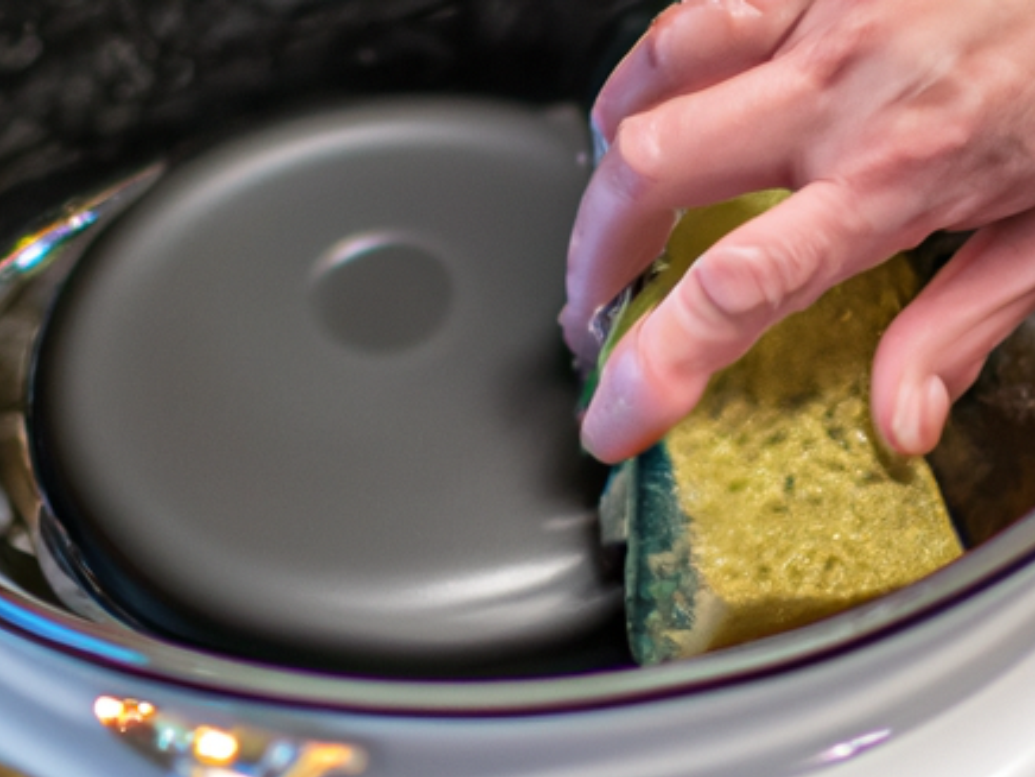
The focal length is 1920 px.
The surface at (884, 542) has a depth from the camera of 416 mm.
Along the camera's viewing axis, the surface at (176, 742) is 332 mm out.
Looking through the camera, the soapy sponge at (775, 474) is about 420 mm away.
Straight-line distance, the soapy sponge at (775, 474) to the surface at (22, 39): 281 mm.
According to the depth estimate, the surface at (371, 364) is 520 mm from the camera.
